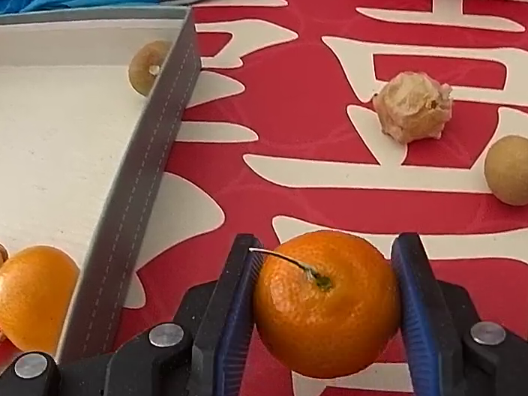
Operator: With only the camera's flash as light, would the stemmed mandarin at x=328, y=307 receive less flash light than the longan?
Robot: no
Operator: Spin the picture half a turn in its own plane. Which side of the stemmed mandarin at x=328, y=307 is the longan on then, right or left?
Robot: left
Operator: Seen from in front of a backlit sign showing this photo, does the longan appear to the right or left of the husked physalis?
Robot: right
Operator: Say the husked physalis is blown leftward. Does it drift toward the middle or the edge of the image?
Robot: the middle
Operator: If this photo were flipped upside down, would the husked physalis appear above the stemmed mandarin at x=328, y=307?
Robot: no
